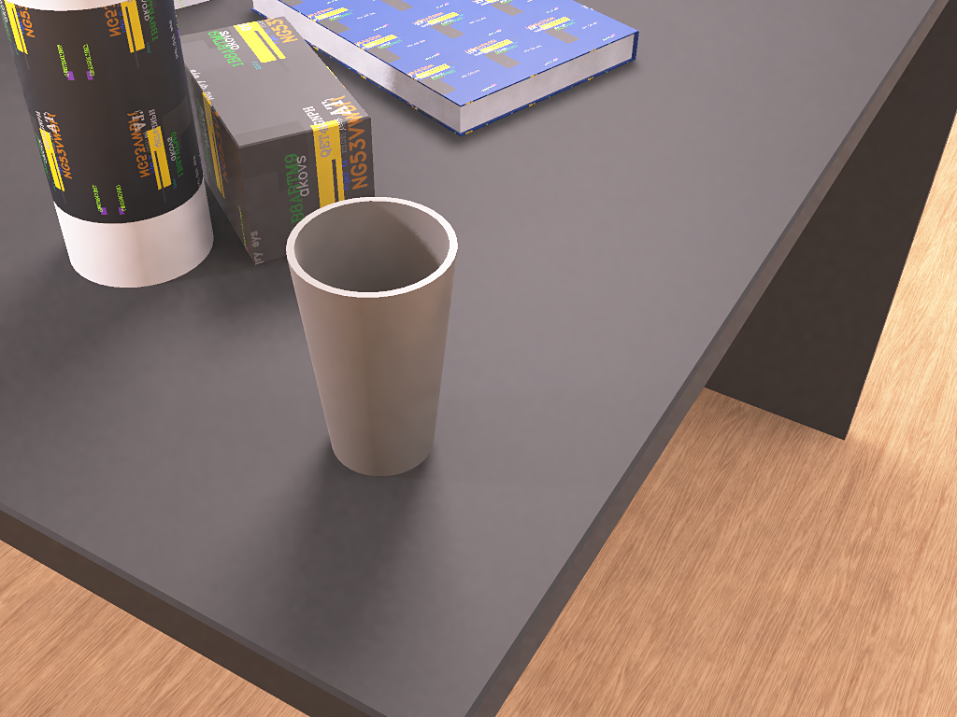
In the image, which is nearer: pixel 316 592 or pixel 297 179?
pixel 316 592

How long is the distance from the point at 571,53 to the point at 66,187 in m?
0.344

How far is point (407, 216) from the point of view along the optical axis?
45.1 cm

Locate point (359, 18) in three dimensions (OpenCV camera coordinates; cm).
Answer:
(-8.2, -23.4, 76.8)

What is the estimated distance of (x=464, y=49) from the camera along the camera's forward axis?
0.735m

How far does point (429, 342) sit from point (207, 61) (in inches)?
10.51

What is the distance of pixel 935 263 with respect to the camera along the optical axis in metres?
2.007

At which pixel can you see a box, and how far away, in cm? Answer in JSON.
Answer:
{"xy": [274, 131], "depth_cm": 55.6}

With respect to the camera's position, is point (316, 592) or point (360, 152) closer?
point (316, 592)

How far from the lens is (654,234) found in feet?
2.034

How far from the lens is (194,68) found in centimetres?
60.3

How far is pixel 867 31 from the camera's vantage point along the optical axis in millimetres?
816

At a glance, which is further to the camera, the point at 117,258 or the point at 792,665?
the point at 792,665

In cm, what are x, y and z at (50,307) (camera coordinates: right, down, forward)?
(-21.5, -2.6, 56.3)

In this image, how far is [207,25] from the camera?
80.3cm

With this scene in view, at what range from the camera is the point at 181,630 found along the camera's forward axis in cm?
44.3

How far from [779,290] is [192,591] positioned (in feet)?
4.177

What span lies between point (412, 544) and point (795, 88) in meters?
0.458
